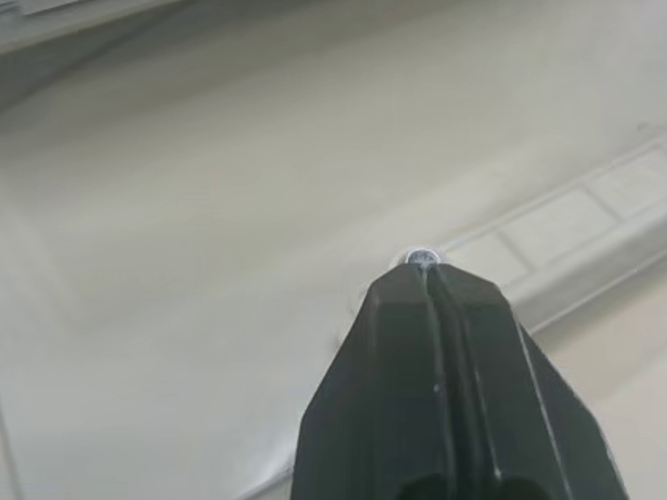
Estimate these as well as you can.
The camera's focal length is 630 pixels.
Input: Of the two, point (620, 307) and point (326, 400), which is closest to the camera? Tell me briefly.
Output: Point (326, 400) is the nearer one.
Input: Does point (569, 265) appear deeper in the image than point (429, 372)? Yes or no?
Output: Yes
Input: i need the depth for point (566, 208)
Measure in mm. No need to be exact. Tell me briefly.
Output: About 133 millimetres.
Input: Point (558, 237) — depth? Measure in mm. No need to be exact. Tell me briefly.
Output: 127 millimetres.
Input: Depth reading at point (609, 380)? Measure in mm. No need to be exact. Tell me briefly.
Output: That's 124 millimetres.
